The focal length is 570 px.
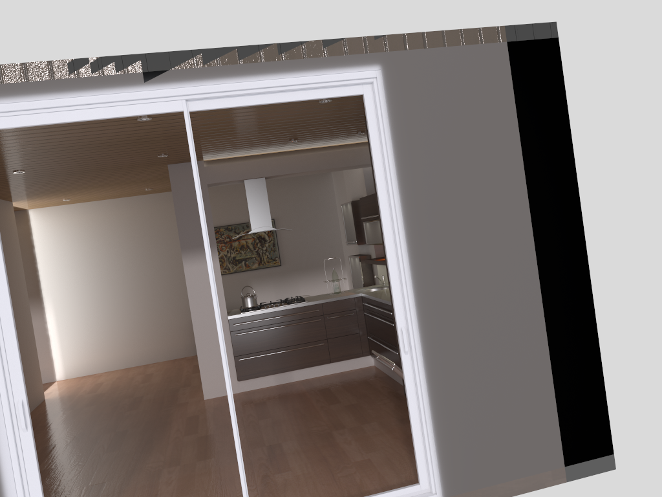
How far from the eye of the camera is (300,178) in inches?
384

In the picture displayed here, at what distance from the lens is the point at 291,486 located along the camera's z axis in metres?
3.94

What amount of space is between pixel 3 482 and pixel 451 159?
3035 mm

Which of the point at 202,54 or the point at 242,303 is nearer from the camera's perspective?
the point at 202,54

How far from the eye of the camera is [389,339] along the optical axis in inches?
236

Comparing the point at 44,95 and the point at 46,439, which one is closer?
the point at 44,95

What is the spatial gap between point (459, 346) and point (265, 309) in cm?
352

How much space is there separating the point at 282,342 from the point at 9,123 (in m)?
4.20

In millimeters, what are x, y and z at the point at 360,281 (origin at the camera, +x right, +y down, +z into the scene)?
(401, 454, 7821)

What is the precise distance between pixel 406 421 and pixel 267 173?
129 inches

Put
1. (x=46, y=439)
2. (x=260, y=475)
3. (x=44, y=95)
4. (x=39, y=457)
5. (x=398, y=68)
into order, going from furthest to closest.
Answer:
1. (x=46, y=439)
2. (x=39, y=457)
3. (x=260, y=475)
4. (x=398, y=68)
5. (x=44, y=95)

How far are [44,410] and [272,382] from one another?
116 inches

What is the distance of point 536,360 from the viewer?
3603 millimetres

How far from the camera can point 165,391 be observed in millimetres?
7241

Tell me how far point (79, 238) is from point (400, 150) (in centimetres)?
712

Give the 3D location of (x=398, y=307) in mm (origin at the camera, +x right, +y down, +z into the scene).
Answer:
(409, 358, 3472)

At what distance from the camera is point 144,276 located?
30.2 feet

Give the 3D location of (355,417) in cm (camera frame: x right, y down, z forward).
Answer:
(22, 152, 519)

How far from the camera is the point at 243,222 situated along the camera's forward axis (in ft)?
31.3

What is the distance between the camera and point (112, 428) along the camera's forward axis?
595cm

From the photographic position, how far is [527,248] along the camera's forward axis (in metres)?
3.59

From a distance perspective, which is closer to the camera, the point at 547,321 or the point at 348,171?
the point at 547,321

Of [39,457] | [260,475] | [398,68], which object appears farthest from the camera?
[39,457]
